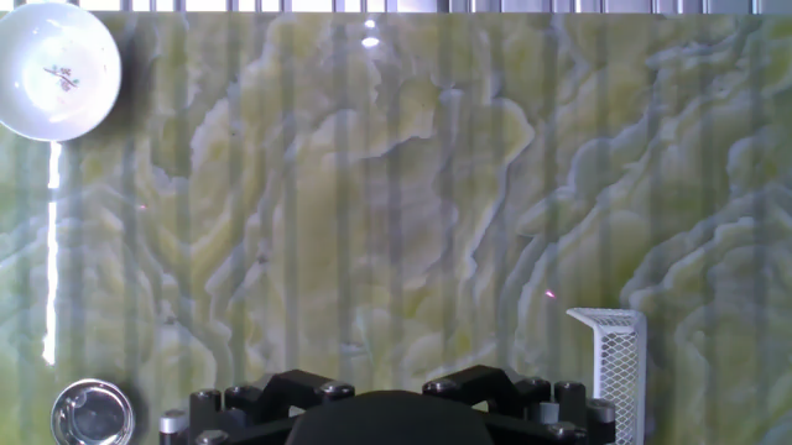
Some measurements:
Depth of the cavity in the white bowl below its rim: 1.4 centimetres
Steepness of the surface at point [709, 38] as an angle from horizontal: 0°
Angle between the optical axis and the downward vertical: 1°
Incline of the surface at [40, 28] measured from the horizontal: 22°
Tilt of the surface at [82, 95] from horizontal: 3°
